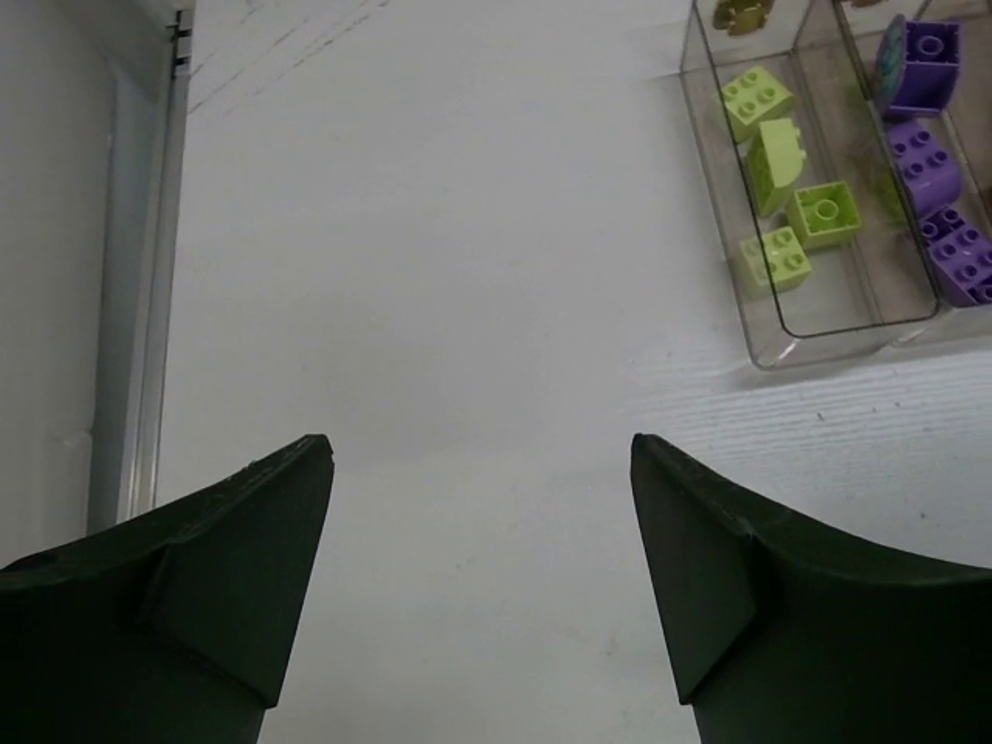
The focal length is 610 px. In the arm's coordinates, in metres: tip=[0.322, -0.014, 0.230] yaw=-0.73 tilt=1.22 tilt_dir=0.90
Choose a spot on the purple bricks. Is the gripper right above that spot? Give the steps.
Purple bricks: at (926, 155)
Spot straight below the gripper: (543, 525)
Gap right in the picture ≈ 0.238 m
Gap up in the picture ≈ 0.209 m
Picture right, in the arm's axes = (cos(yaw), sin(yaw)) = (cos(-0.73), sin(-0.73)) = (0.745, -0.667)
Picture up, in the arm's axes = (-sin(yaw), cos(yaw)) = (0.667, 0.745)
Move = gap right · picture right + gap up · picture up = 0.238 · (0.745, -0.667) + 0.209 · (0.667, 0.745) = (0.317, -0.003) m
New position = tip + move = (0.322, -0.014) + (0.317, -0.003) = (0.639, -0.017) m
Length of the move = √(0.317² + (-0.003)²) = 0.317 m
Lined up (within 0.02 m)? 0.317 ≥ 0.02, so no
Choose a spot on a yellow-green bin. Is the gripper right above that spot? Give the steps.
Yellow-green bin: at (845, 334)
Spot straight below the gripper: (543, 525)
Gap right in the picture ≈ 0.161 m
Gap up in the picture ≈ 0.087 m
Picture right, in the arm's axes = (cos(yaw), sin(yaw)) = (cos(-0.73), sin(-0.73)) = (0.745, -0.667)
Picture up, in the arm's axes = (-sin(yaw), cos(yaw)) = (0.667, 0.745)
Move = gap right · picture right + gap up · picture up = 0.161 · (0.745, -0.667) + 0.087 · (0.667, 0.745) = (0.178, -0.043) m
New position = tip + move = (0.322, -0.014) + (0.178, -0.043) = (0.500, -0.057) m
Length of the move = √(0.178² + (-0.043)²) = 0.183 m
Lined up (within 0.02 m)? 0.183 ≥ 0.02, so no
